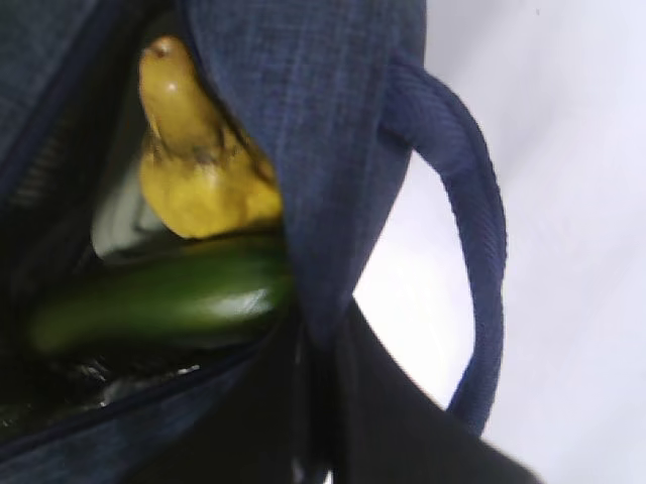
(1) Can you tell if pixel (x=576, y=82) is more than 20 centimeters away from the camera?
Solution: yes
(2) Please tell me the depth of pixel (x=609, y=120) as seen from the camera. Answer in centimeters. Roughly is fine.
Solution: about 31 centimeters
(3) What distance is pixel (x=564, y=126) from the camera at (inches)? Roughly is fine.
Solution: about 12 inches
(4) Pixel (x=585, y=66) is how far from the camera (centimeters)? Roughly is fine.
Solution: about 30 centimeters
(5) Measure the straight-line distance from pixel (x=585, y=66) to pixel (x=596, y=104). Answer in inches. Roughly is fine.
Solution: about 1 inch
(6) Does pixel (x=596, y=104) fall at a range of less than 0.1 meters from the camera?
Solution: no
